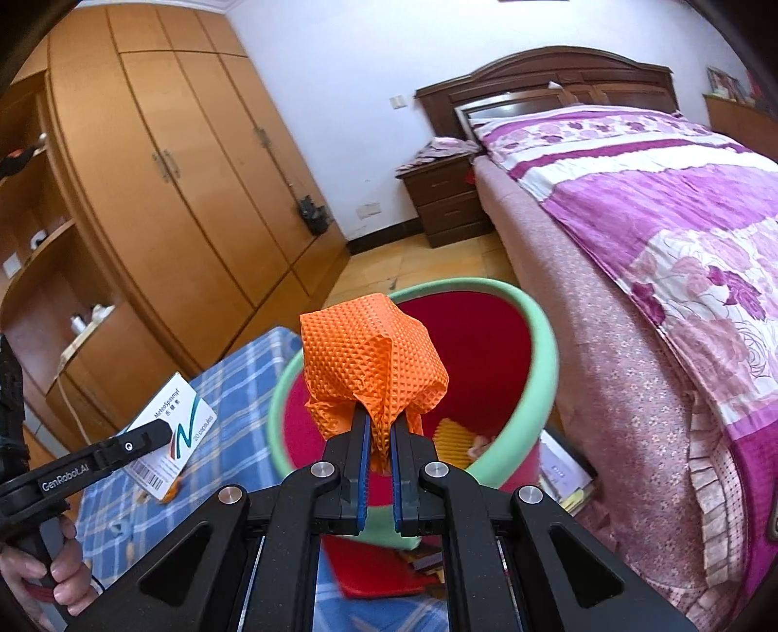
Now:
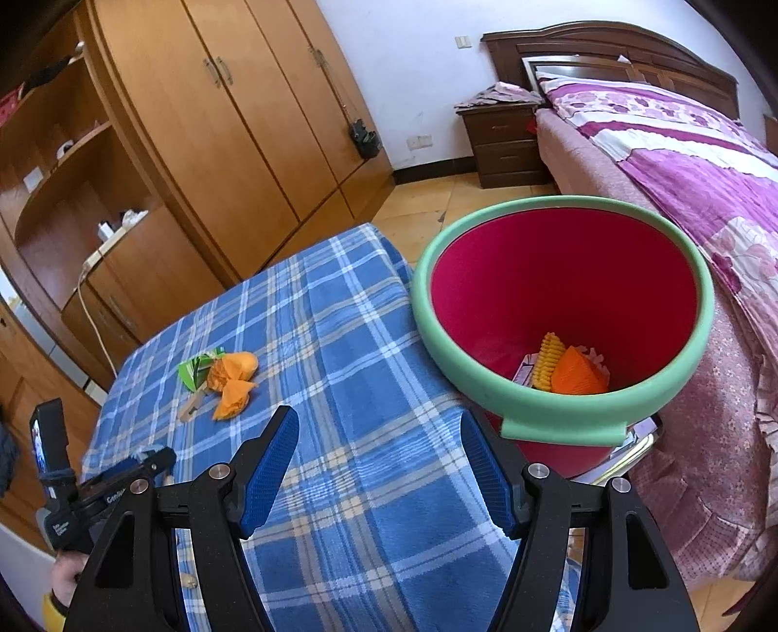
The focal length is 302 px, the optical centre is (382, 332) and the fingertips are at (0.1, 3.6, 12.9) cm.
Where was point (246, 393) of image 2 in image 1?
[177, 485]
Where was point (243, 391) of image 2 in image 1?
[175, 483]
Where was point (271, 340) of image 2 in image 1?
[195, 441]
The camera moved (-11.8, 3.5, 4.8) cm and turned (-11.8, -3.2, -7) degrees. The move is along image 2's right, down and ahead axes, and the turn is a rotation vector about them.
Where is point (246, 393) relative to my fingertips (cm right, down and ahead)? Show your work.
In image 1: (177, 485)
Lens distortion: too large to triangulate
Depth by eye: about 24.1 cm
Right of the camera: about -11.9 cm
Down from the camera: about 5.3 cm
Offset = (right, down, depth) - fingertips = (-11.9, 5.3, 24.1) - (0.1, 3.6, 12.9) = (-12.0, 1.7, 11.2) cm
Between the fingers? no
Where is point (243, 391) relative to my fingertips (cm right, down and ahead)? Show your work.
In image 1: (175, 483)
Lens distortion: too large to triangulate
Depth by eye: about 24.2 cm
Right of the camera: about -12.2 cm
Down from the camera: about 5.1 cm
Offset = (right, down, depth) - fingertips = (-12.2, 5.1, 24.2) - (0.1, 3.6, 12.9) = (-12.3, 1.5, 11.3) cm
Between the fingers? no
